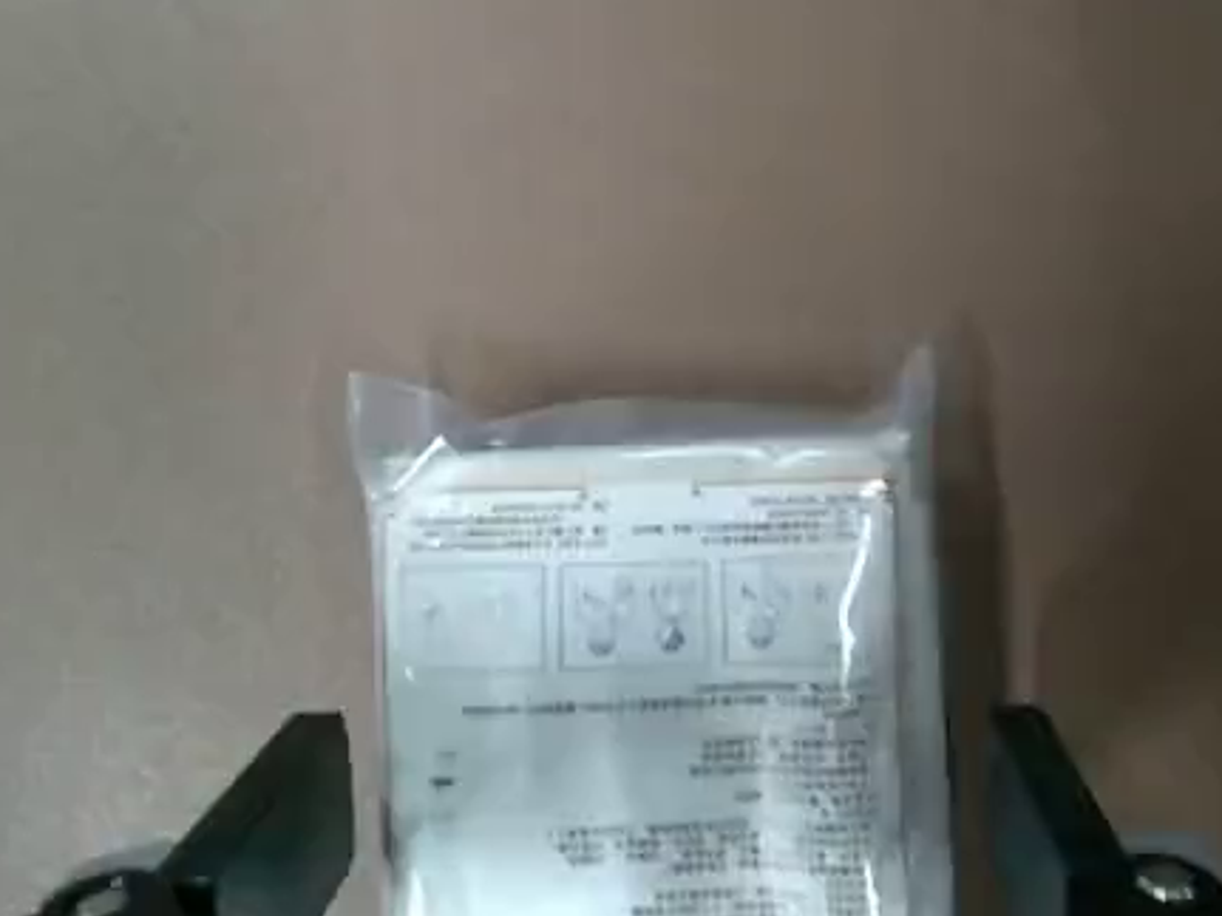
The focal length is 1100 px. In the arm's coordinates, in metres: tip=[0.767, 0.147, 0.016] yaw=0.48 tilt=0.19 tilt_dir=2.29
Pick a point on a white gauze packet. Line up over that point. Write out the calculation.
White gauze packet: at (647, 758)
Where the gripper would land: (678, 721)
Gap right in the picture ≈ -0.002 m
Gap up in the picture ≈ 0.000 m
Picture right, in the arm's axes = (cos(yaw), sin(yaw)) = (cos(0.48), sin(0.48)) = (0.887, 0.462)
Picture up, in the arm's axes = (-sin(yaw), cos(yaw)) = (-0.462, 0.887)
Move = gap right × picture right + gap up × picture up = -0.002 × (0.887, 0.462) + 0.000 × (-0.462, 0.887) = (-0.002, -0.001) m
Goal = tip + move = (0.767, 0.147) + (-0.002, -0.001) = (0.765, 0.146) m
Length of the move = √((-0.002)² + (-0.001)²) = 0.002 m
Already lined up (within 0.02 m)? 0.002 < 0.02, so yes
